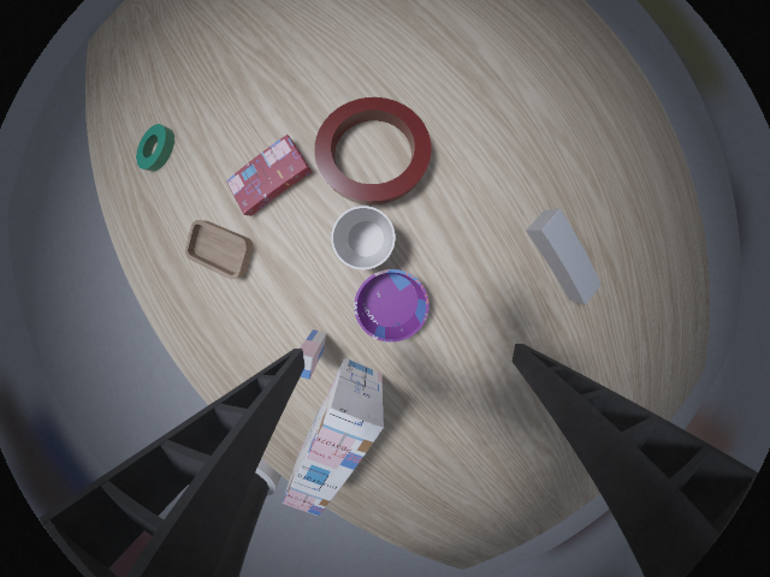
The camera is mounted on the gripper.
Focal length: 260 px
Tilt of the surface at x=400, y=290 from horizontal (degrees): 0
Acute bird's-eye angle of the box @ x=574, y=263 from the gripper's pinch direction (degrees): 47
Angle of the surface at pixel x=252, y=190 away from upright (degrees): 90
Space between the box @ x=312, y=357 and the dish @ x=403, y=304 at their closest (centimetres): 4
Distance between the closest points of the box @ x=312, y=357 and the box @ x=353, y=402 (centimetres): 2
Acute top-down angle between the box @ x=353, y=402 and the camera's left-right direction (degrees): 64
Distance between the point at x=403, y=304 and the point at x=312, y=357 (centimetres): 10
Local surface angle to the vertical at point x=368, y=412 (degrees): 0
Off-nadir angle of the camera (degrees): 10
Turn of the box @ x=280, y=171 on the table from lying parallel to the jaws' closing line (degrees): 31
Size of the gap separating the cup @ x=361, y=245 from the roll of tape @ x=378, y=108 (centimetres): 1
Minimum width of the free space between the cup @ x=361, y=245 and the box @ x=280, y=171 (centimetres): 6
